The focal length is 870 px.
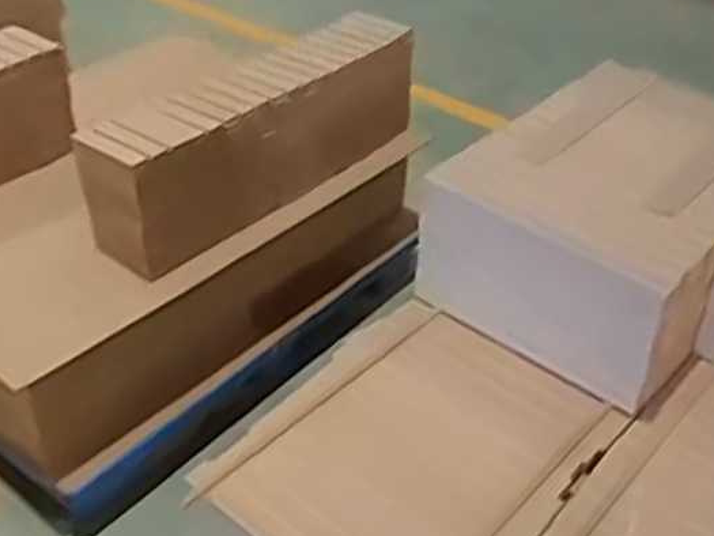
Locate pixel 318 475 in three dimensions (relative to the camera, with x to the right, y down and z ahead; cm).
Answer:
(-5.3, 28.9, 121.1)

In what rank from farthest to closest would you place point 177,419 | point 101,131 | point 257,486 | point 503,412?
point 177,419, point 101,131, point 503,412, point 257,486

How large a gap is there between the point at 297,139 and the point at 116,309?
1.673 ft

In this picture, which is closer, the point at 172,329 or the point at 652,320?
the point at 652,320

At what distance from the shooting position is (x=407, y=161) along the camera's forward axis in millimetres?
2107

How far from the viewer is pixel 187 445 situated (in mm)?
1848

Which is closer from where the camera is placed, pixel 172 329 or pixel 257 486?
pixel 257 486

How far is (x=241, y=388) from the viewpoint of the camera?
1.948 metres

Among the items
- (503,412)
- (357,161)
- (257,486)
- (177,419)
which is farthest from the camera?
(357,161)

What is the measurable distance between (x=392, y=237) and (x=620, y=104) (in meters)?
0.812

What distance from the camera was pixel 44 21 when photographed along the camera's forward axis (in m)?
2.599

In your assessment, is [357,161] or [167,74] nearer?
[167,74]

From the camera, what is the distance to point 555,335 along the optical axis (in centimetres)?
131.4

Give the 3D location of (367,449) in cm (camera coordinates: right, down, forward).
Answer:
(1.6, 26.3, 125.5)

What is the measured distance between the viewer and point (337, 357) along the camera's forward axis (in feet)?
4.442

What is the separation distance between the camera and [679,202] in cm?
129.6

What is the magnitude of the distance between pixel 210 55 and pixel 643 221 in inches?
41.00

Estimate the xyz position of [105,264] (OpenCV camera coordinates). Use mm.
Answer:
(-483, -6, 1690)

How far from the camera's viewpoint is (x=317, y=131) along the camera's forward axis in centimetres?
187.7

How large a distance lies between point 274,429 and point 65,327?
554 millimetres

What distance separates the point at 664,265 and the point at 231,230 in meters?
0.940

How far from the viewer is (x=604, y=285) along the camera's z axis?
1229mm

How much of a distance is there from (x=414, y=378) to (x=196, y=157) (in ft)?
1.945
